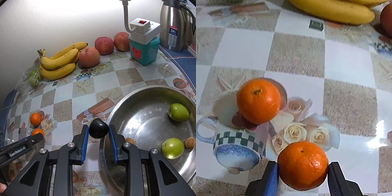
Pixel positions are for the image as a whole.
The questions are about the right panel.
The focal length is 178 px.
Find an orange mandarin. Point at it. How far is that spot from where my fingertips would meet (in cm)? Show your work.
Where the fingertips would meet: at (300, 165), depth ≈ 13.1 cm
Orange mandarin: at (303, 166), depth ≈ 11.0 cm
Forward = object depth − fingertip depth = 11.0 − 13.1 = -2.1 cm
Right of the fingertips ≈ 0.2 cm
Down from the fingertips ≈ -0.5 cm
Distance = √(forward² + right² + down²) = √((-2.1)² + 0.2² + (-0.5)²) = 2.2 cm
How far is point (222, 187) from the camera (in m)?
0.145
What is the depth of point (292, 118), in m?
0.178
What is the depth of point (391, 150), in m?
0.183
